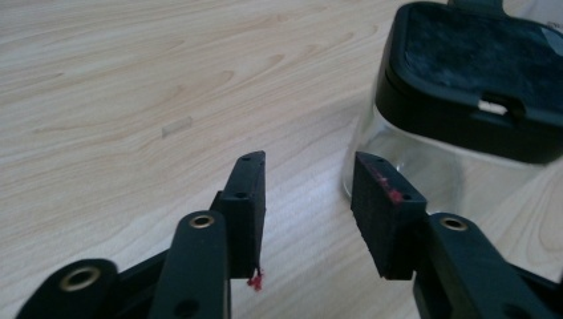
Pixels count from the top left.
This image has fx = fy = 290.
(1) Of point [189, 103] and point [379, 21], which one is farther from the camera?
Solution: Point [379, 21].
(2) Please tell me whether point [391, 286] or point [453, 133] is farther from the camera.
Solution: Point [391, 286].
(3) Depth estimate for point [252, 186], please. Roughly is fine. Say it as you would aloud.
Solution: Eight centimetres.
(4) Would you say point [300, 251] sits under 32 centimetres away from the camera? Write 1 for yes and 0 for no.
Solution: 1
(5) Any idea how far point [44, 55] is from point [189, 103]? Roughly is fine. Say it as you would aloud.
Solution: Fourteen centimetres.
